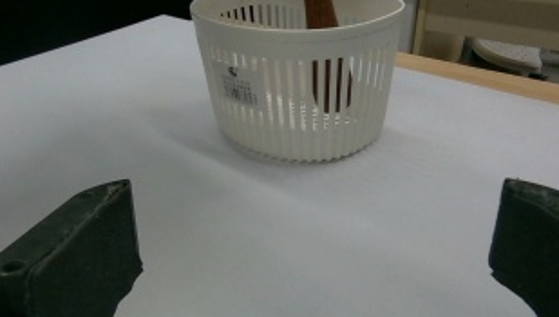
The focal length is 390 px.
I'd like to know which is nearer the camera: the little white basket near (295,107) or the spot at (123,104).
It looks like the little white basket near (295,107) is nearer.
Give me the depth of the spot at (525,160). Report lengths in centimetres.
It's 28.6cm away.
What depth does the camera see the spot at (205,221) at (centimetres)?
About 25.1cm from the camera.
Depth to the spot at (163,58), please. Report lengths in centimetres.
The camera is 49.9cm from the spot at (163,58).
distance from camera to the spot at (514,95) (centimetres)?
About 37.3cm from the camera.
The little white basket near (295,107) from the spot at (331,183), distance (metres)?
Around 0.059m, point to point.
